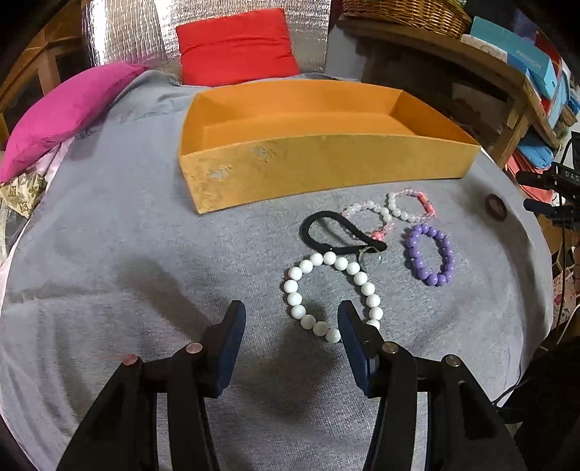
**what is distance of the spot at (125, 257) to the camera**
Around 6.5 inches.

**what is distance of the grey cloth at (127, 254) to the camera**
Around 6.6 inches.

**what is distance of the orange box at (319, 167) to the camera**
Around 7.1 inches.

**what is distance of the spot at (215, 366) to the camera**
Around 2.7 inches.

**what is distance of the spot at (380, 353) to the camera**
Around 2.9 inches.

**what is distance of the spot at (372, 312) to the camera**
Around 5.5 inches.

